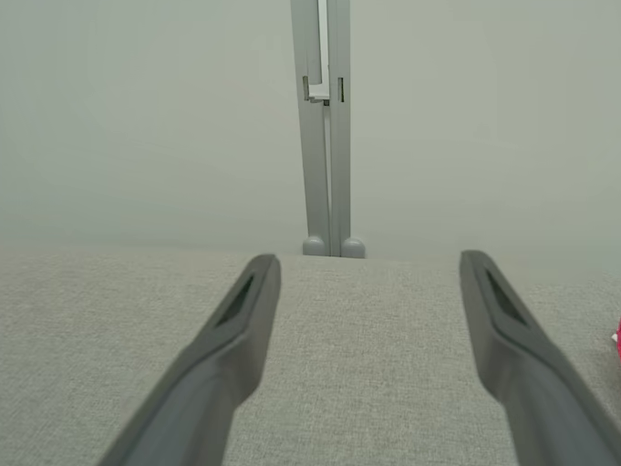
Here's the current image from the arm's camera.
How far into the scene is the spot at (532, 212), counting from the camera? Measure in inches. 26.7 inches
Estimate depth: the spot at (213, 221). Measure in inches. 32.0 inches
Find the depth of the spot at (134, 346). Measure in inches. 13.4 inches
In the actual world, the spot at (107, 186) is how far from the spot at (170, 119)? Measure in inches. 7.4 inches
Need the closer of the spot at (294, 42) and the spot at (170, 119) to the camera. the spot at (294, 42)
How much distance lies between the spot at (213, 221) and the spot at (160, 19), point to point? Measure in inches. 12.9 inches
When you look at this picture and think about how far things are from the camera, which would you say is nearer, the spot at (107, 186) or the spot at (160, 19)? the spot at (160, 19)
